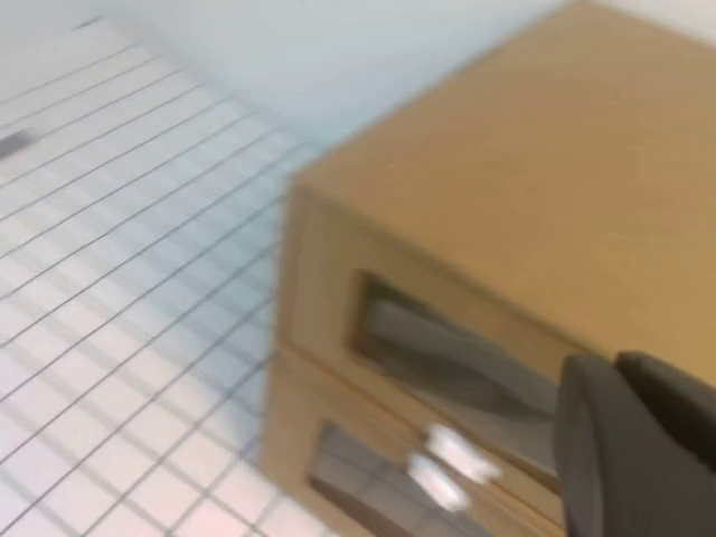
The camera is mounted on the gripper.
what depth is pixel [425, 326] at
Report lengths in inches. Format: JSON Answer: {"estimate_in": 14.1}
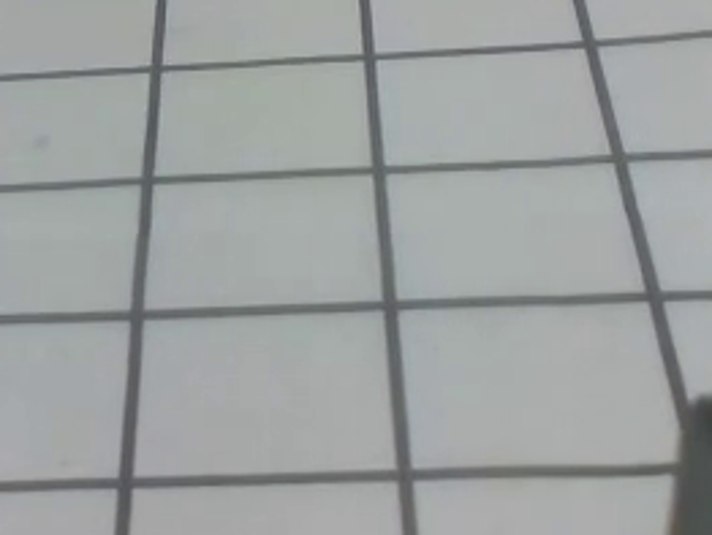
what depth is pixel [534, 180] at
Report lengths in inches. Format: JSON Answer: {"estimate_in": 13.4}
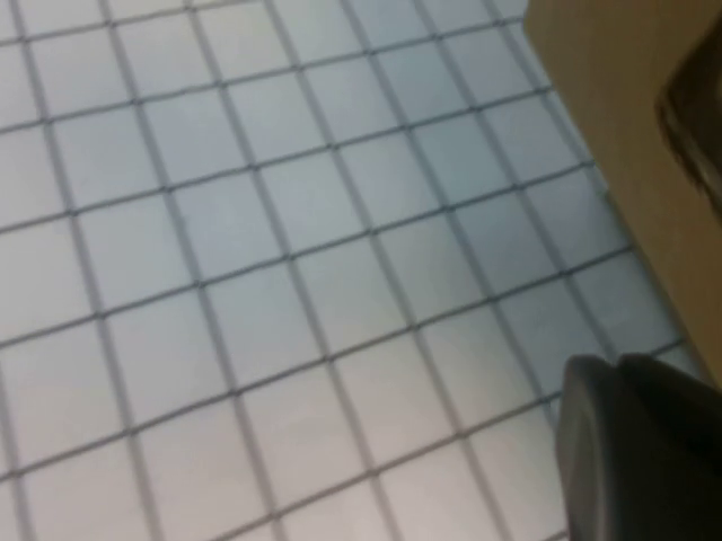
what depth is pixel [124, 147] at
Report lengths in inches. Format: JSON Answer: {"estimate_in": 12.6}
